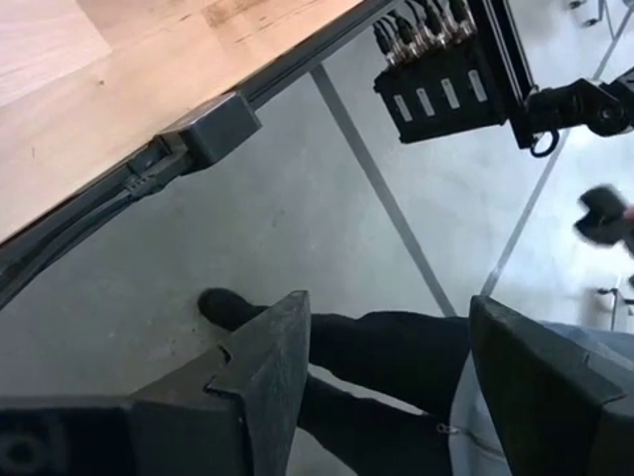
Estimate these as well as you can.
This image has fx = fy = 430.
- Depth reading at point x=439, y=220?
- Roughly 195.9 cm
- Depth of point x=190, y=243 from the viewer?
- Roughly 120.0 cm
- Estimate the distance from the camera to point x=317, y=356.
- Roughly 88.7 cm
